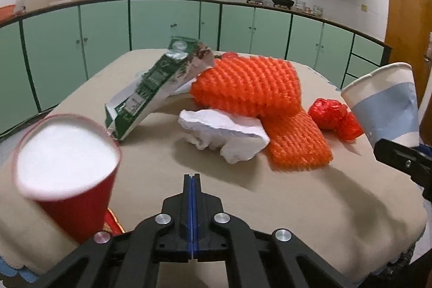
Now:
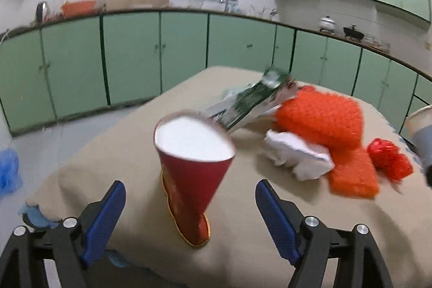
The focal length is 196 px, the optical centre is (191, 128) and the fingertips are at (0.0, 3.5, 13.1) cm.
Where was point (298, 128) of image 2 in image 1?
[219, 101]
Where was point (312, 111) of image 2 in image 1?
[234, 80]
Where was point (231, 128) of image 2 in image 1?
[138, 115]
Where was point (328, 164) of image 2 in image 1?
[262, 138]
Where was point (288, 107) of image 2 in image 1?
[204, 80]
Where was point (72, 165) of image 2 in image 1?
out of view
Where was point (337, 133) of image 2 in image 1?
[269, 100]
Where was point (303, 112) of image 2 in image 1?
[223, 82]
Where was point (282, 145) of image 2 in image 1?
[199, 126]
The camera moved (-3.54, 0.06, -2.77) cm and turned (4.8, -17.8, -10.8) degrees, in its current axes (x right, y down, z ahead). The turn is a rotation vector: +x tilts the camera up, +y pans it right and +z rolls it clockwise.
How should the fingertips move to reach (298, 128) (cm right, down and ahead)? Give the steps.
Match in image 1: (219, 101)
Lens distortion: too large to triangulate
Depth ≈ 20.2 cm
Right of the camera ≈ 12.3 cm
Down from the camera ≈ -0.1 cm
From the fingertips = (right, down, depth) - fingertips = (12.3, -0.1, 20.2) - (0.0, 3.5, 13.1) = (12.3, -3.6, 7.1) cm
Would closing now pinch that exact spot? no
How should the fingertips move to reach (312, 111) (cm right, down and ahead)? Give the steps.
Match in image 1: (234, 80)
Lens distortion: too large to triangulate
Depth ≈ 19.2 cm
Right of the camera ≈ 13.9 cm
Down from the camera ≈ -2.0 cm
From the fingertips = (right, down, depth) - fingertips = (13.9, -2.0, 19.2) - (0.0, 3.5, 13.1) = (13.9, -5.5, 6.1) cm
Would closing now pinch that exact spot? no
